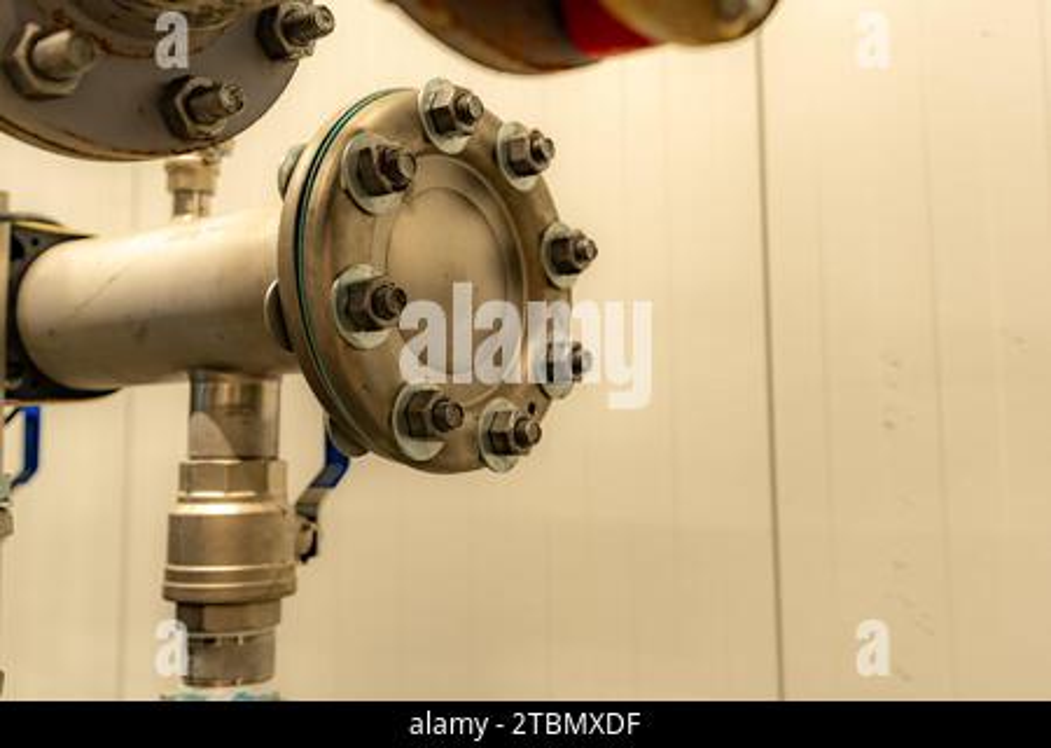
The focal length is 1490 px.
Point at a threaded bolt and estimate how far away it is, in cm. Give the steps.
Pixel: (64, 54)
Endpoints: (31, 59), (96, 50)
Size in the image = √((96 − 31)² + (59 − 50)²) = 66 px
Actual size ≈ 2.9 cm
Distance = focal length × actual size ÷ size in the image = 1490 × 2.9 ÷ 66 = 65.5 cm
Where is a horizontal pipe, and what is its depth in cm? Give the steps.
Pixel: (155, 305)
Endpoints: (19, 328), (274, 281)
Size in the image = √((274 − 19)² + (328 − 281)²) = 259 px
Actual size ≈ 15.2 cm
Distance = focal length × actual size ÷ size in the image = 1490 × 15.2 ÷ 259 = 87.4 cm
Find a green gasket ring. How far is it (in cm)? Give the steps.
Pixel: (302, 232)
Endpoints: (339, 412), (351, 106)
Size in the image = √((351 − 339)² + (412 − 106)²) = 306 px
Actual size ≈ 15.4 cm
Distance = focal length × actual size ÷ size in the image = 1490 × 15.4 ÷ 306 = 75.0 cm
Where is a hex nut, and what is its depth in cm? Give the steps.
Pixel: (202, 106)
Endpoints: (162, 111), (244, 99)
Size in the image = √((244 − 162)² + (111 − 99)²) = 83 px
Actual size ≈ 4.0 cm
Distance = focal length × actual size ÷ size in the image = 1490 × 4.0 ÷ 83 = 71.8 cm
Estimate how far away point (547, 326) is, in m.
0.853
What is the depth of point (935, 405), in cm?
114.4
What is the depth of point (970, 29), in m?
1.156
